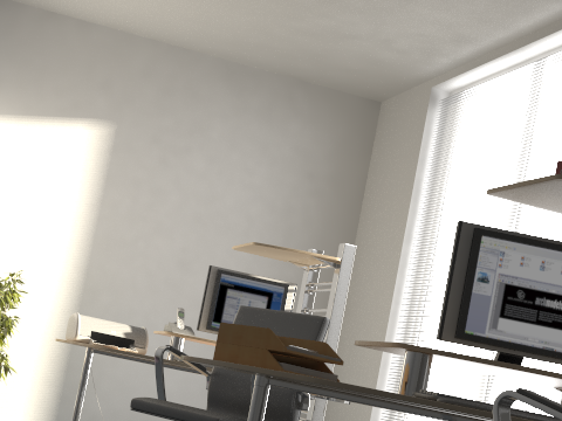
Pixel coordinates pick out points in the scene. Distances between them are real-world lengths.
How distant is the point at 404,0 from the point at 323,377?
3.62 m

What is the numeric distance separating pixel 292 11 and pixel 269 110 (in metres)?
1.34

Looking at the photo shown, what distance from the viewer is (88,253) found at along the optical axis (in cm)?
721

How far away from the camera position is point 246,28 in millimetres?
6992

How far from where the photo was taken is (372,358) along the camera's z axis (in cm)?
715

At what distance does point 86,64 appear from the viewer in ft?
24.1

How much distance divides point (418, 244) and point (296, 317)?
8.80 feet

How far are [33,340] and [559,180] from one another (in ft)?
15.3

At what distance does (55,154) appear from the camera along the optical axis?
23.6 ft

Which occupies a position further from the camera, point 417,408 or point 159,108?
point 159,108

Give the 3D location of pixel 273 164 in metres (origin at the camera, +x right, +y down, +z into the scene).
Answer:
(-0.06, -0.34, 7.76)

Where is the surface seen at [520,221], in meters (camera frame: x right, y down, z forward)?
(1.33, 0.07, 6.04)

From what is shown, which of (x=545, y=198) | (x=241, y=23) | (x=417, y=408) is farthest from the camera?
(x=241, y=23)

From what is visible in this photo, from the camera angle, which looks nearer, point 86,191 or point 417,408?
point 417,408

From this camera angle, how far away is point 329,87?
7948 millimetres

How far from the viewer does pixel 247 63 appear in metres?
7.72

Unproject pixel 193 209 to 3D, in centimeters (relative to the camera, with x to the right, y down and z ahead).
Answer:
(-63, -1, 751)

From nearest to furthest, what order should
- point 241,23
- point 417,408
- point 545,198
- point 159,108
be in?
1. point 417,408
2. point 545,198
3. point 241,23
4. point 159,108

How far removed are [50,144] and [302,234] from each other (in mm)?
1968

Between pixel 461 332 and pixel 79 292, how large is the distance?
14.4 ft

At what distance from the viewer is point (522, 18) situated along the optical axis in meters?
6.09

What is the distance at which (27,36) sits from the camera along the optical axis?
7.22 meters

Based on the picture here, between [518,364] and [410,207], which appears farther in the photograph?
[410,207]
